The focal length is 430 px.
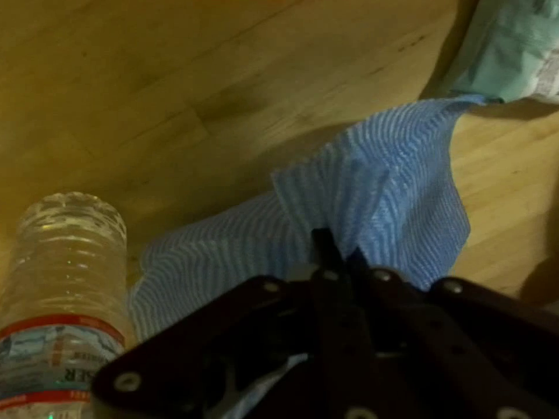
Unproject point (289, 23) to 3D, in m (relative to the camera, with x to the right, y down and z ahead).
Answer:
(0.005, -0.098, 0.227)

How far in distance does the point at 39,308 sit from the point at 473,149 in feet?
0.99

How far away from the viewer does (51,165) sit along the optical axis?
0.780 feet

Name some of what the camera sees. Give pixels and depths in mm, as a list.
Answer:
- teal-white packet (545, 58): 234 mm

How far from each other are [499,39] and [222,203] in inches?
7.35

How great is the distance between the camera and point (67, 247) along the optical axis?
0.21 m

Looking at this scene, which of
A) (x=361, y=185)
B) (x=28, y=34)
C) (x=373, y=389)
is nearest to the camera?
(x=373, y=389)

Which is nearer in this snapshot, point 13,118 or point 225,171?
point 13,118

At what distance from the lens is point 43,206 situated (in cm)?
24.1

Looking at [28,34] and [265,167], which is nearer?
[28,34]

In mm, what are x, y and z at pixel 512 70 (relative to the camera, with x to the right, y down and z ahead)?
(125, -75, 240)

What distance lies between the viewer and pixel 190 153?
10.19 inches

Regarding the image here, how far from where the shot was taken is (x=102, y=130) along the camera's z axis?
0.23 metres

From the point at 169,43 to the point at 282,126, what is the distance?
8.3cm

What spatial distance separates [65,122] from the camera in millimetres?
225

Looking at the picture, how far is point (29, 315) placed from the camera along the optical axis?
0.18 m

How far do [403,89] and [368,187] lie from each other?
5.42 inches

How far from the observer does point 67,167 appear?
0.24m
